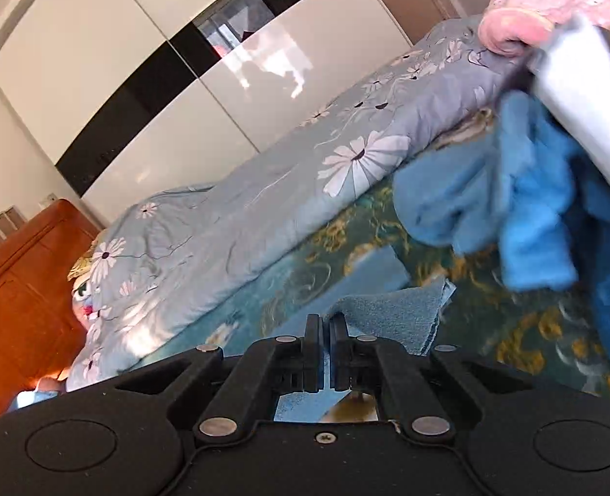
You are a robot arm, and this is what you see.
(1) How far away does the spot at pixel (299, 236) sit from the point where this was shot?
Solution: About 0.69 m.
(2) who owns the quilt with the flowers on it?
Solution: Can't tell who owns it from the photo.
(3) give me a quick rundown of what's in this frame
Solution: A black gripper is holding a piece of blue fabric over a bed with a dark green patterned cover. A grey floral quilt lies across the bed, with more blue fabric on the right and something pink at the top right. Behind the bed is a glossy white cabinet with a black band, and there's a reddish-brown wooden piece on the left.
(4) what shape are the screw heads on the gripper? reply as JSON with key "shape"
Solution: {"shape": "round"}
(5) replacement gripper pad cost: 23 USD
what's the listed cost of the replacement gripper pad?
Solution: 23 USD
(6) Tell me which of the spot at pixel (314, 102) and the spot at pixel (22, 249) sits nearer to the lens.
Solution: The spot at pixel (22, 249).
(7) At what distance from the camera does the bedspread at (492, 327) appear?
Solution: About 0.28 m.
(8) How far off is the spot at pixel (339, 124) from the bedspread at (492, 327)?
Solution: About 0.95 m.
